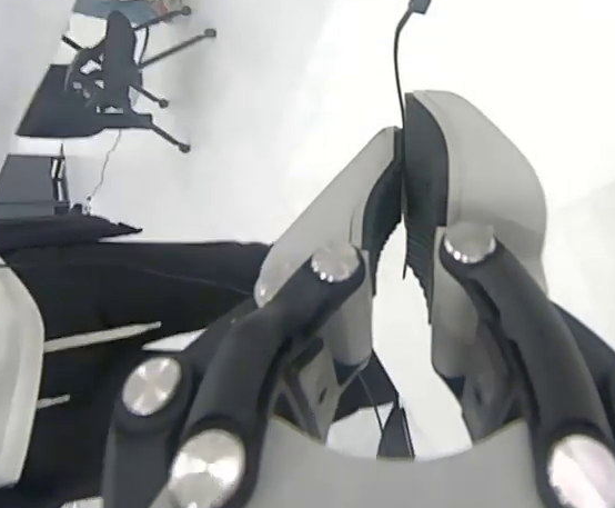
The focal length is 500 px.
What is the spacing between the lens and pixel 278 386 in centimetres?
8.0

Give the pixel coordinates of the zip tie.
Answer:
[420,3]

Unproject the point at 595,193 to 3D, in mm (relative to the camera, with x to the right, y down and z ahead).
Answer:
(166, -32, 261)

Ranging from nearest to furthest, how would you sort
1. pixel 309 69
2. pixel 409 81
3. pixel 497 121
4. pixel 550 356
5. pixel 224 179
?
pixel 550 356 → pixel 497 121 → pixel 409 81 → pixel 309 69 → pixel 224 179

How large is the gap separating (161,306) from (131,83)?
1.968 metres

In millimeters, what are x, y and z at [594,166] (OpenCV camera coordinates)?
(167, -48, 260)

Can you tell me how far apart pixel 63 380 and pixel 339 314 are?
814 millimetres

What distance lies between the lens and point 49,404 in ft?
2.638

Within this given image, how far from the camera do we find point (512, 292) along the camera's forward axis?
0.255ft

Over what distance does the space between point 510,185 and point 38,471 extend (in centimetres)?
81.6

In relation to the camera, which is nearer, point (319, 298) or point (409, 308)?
point (319, 298)

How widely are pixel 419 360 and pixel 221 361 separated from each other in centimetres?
34.2

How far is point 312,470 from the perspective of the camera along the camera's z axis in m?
0.070

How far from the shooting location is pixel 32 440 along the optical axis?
2.569ft

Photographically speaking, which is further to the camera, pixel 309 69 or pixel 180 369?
pixel 309 69

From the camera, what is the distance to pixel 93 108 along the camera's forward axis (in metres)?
2.492

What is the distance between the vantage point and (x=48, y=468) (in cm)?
78.7

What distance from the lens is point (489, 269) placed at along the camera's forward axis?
0.266ft
